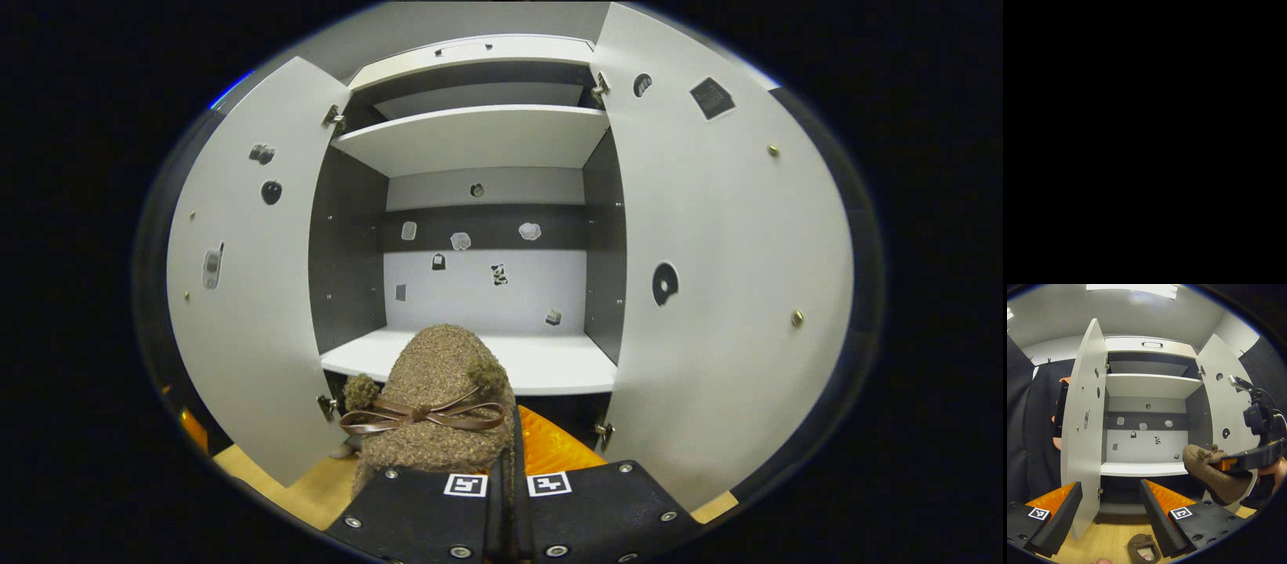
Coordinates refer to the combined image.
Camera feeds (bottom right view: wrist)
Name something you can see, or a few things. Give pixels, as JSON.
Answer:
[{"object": "shelf", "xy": [1142, 468]}]

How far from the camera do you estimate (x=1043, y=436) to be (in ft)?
2.65

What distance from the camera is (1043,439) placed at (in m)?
0.80

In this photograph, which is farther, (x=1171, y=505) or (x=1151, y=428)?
(x=1151, y=428)

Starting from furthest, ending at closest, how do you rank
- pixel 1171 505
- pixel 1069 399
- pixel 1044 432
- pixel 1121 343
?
pixel 1044 432 > pixel 1121 343 > pixel 1069 399 > pixel 1171 505

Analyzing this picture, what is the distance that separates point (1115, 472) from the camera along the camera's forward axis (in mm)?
416

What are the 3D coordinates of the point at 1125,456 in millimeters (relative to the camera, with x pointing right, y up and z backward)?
(-132, -239, -771)

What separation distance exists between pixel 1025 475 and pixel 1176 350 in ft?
5.07

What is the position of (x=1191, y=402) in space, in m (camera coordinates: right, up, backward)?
(0.295, 0.152, -0.763)

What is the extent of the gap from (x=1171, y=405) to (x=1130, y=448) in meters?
0.44

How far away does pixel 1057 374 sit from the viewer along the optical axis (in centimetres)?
93.1

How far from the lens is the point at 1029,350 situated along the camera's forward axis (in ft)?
3.42

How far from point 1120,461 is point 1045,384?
42.63 inches

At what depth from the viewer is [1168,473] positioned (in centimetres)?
44.2

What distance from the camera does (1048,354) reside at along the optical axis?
1.12 metres

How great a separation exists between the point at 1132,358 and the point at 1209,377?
17.69 inches

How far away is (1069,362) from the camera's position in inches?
38.96

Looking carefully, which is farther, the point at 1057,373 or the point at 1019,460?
the point at 1057,373
